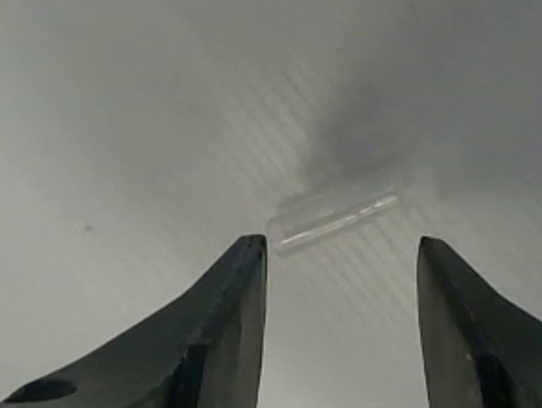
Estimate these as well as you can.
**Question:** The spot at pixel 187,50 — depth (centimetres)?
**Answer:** 16.5 centimetres.

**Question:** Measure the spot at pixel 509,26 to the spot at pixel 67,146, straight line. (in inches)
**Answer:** 4.3 inches.

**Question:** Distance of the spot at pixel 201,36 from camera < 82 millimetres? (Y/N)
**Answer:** N.

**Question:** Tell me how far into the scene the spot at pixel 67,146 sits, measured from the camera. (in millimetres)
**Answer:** 185 millimetres.

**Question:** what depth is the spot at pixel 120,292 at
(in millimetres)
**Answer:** 200 millimetres.

